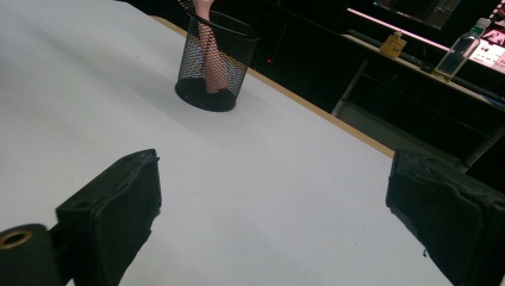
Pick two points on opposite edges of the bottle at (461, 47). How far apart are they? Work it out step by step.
Actual span ≈ 7.5 cm
Endpoints: (455, 43), (470, 54)
Apparent span = √((470 − 455)² + (54 − 43)²) = 19 px
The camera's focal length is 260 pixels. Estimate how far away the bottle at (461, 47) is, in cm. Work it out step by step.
Distance = focal length × actual span ÷ apparent span = 260 × 7.5 ÷ 19 = 102.6 cm
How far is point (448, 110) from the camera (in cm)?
143.8
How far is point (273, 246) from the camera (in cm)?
18.9
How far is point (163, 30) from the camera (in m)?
0.54
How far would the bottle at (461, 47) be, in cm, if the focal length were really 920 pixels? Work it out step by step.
Distance = focal length × actual span ÷ apparent span = 920 × 7.5 ÷ 19 = 363.2 cm
